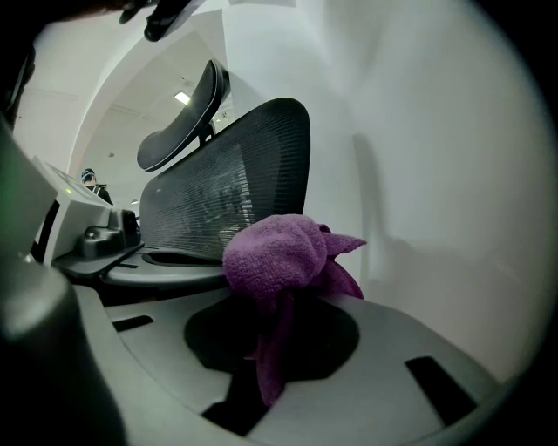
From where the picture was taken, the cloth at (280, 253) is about 8.3 cm away.
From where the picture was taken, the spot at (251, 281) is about 7.4 cm away.
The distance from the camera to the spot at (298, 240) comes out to 8.6 cm.
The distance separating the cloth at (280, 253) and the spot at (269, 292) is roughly 2.5 cm.
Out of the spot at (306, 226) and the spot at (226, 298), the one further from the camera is the spot at (306, 226).
